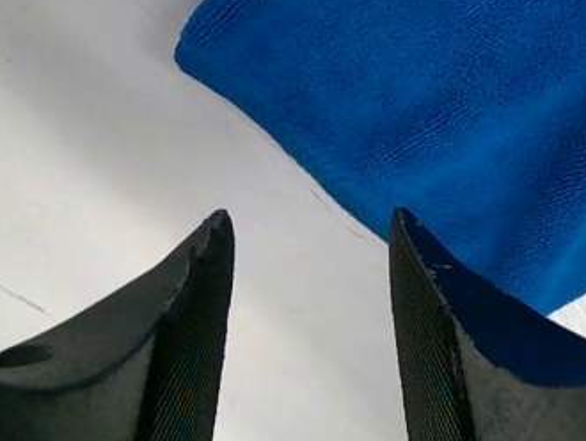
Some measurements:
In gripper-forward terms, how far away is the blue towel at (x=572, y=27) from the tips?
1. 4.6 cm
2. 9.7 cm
1.

